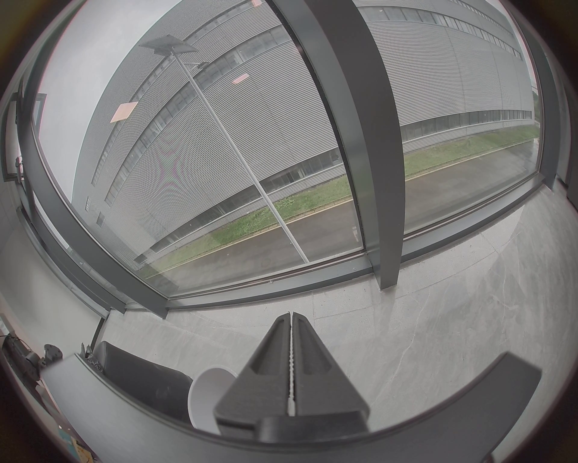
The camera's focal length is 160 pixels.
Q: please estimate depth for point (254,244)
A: 58.6cm.
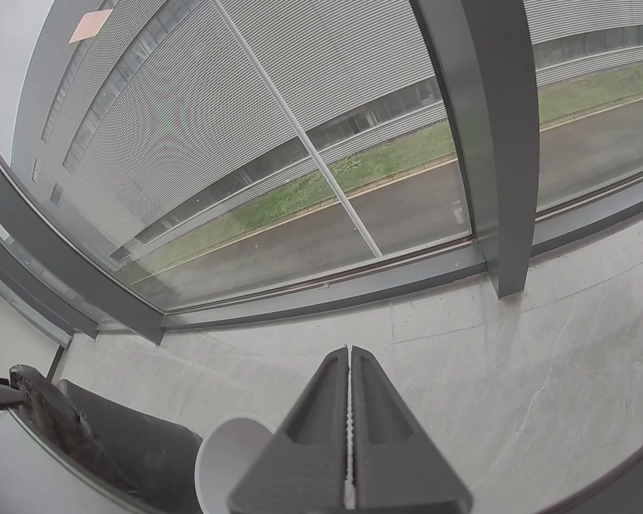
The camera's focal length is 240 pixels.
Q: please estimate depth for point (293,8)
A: 24.5cm.
